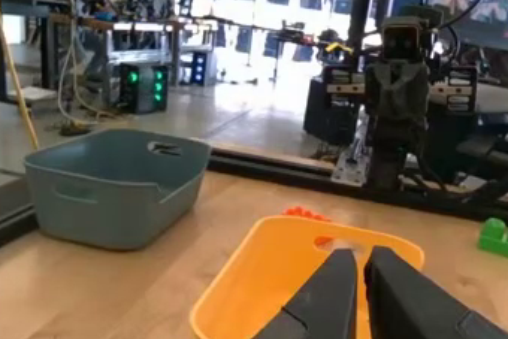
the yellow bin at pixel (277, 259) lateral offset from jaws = left by 46mm
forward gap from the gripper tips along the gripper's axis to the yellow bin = 292mm
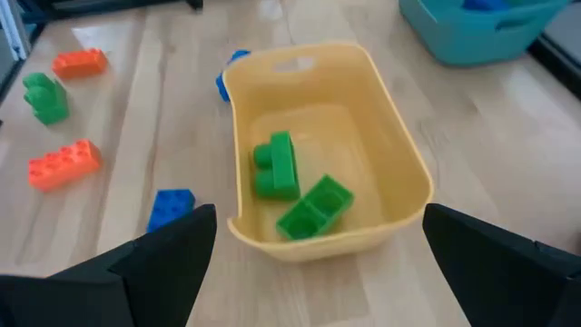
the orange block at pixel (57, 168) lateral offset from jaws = left by 253mm
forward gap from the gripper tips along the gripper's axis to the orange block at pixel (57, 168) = 182mm
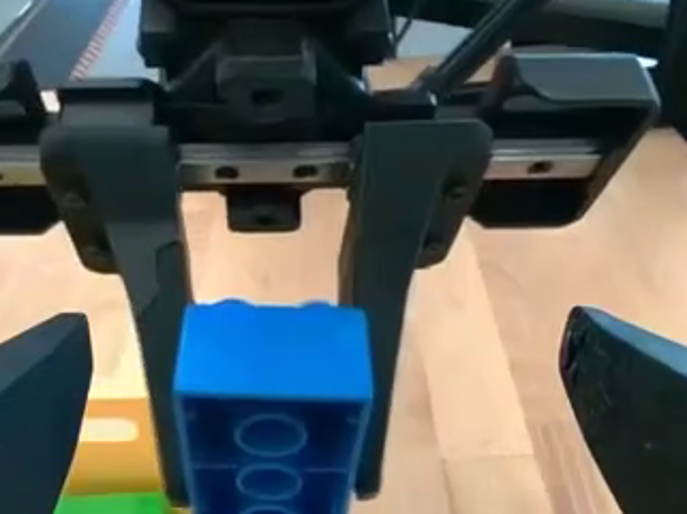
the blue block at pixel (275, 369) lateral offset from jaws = left by 8mm
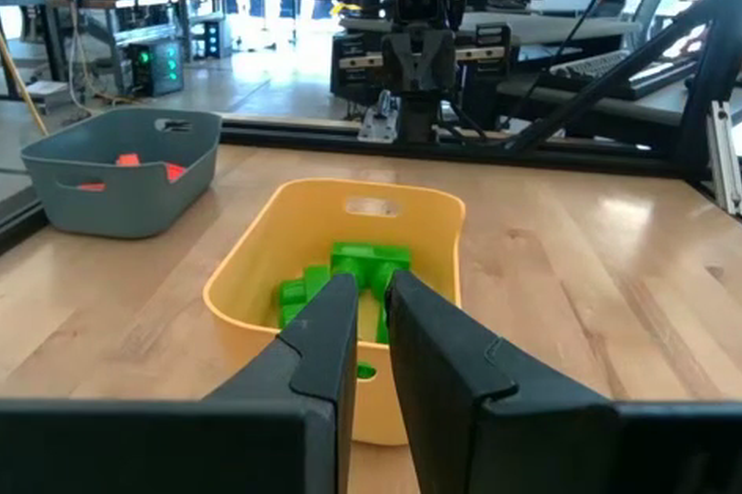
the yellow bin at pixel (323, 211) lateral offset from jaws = left by 13mm
